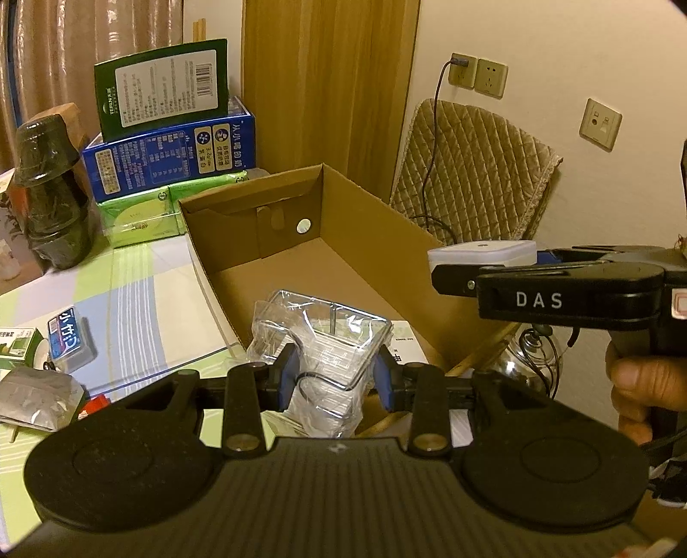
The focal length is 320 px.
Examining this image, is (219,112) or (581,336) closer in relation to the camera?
(219,112)

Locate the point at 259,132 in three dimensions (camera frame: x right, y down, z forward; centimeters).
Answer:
(-17.2, -31.1, 64.9)

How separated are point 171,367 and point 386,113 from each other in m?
0.812

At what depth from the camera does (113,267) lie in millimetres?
417

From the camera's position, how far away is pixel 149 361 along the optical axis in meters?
0.311

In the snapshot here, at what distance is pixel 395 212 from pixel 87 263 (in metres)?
0.486

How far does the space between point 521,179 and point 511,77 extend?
9.72 inches

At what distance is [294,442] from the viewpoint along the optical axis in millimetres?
61

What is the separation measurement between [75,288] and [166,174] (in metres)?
0.230

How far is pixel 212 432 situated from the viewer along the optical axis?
0.262 metres

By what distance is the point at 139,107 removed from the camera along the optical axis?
0.339m

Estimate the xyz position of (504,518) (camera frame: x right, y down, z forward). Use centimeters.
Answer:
(2.8, 4.1, 3.6)

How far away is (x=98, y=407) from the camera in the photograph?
240 mm

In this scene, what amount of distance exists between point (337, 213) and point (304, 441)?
39.7cm

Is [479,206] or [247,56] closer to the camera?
[247,56]

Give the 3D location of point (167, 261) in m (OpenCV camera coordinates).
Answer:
(-0.255, -0.018, 0.438)

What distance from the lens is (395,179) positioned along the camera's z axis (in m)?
0.981

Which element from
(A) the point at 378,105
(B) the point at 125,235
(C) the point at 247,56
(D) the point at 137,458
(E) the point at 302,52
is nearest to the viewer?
(D) the point at 137,458

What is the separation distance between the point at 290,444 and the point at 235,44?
2.366 feet

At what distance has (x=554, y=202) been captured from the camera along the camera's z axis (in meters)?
0.583

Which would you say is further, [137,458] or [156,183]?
[156,183]

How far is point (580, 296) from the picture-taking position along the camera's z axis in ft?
0.286

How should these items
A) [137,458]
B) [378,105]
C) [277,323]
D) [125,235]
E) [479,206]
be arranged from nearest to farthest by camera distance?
[137,458] → [277,323] → [125,235] → [479,206] → [378,105]
